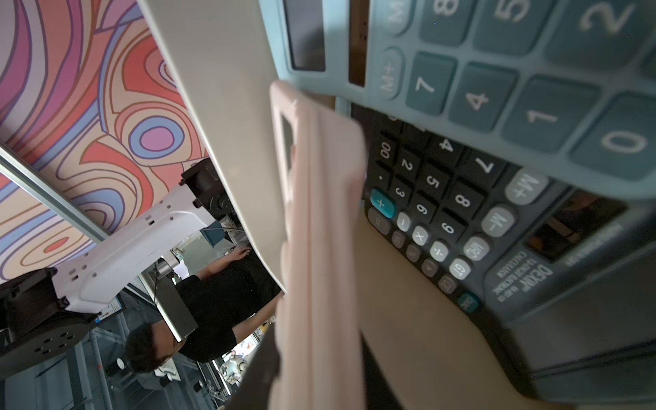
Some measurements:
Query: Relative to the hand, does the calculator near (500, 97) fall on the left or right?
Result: right
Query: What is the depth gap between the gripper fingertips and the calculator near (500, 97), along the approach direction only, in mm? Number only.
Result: 14
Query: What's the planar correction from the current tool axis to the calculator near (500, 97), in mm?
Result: right 55, then up 84
